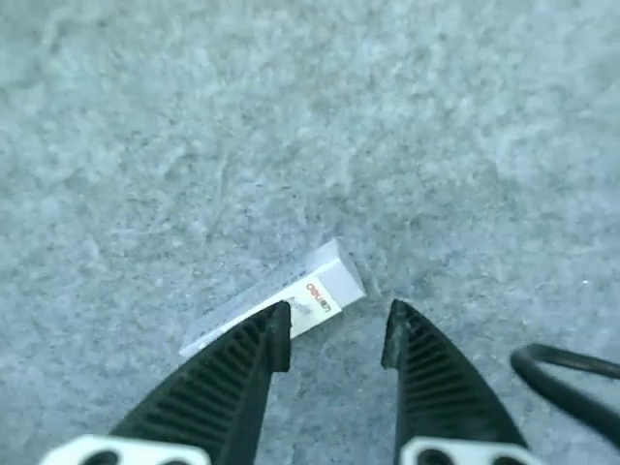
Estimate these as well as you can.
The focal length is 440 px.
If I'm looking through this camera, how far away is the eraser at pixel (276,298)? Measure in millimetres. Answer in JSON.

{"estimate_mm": 132}

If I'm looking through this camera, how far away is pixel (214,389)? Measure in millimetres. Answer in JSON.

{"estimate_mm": 91}

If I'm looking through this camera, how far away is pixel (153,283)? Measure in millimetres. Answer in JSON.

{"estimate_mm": 147}

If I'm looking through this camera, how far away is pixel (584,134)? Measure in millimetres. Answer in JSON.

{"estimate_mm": 126}

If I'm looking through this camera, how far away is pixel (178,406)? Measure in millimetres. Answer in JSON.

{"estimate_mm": 85}

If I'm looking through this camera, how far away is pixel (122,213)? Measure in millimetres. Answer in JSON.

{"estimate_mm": 137}

